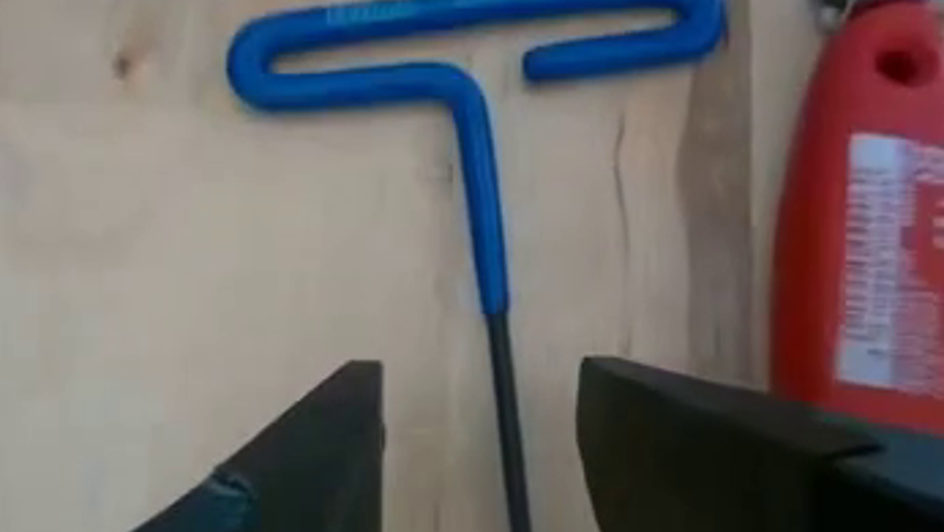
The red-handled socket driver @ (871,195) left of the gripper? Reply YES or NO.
NO
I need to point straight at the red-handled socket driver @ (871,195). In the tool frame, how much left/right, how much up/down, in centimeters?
right by 5.1 cm; up by 2.1 cm
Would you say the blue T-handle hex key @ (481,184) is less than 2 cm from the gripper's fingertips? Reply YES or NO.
NO
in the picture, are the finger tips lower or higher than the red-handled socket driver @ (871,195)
lower
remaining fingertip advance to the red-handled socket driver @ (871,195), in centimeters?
1.7 cm
